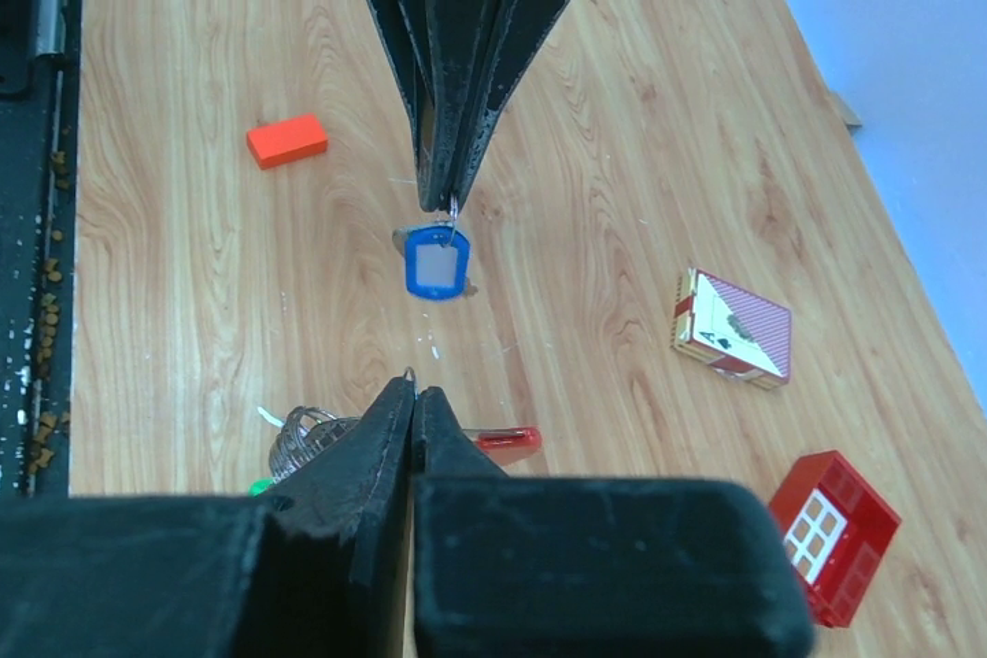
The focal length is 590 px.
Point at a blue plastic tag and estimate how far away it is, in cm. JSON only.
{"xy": [435, 243], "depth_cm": 18.6}
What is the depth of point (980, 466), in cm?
48.9
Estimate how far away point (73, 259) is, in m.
0.35
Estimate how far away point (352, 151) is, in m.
0.43
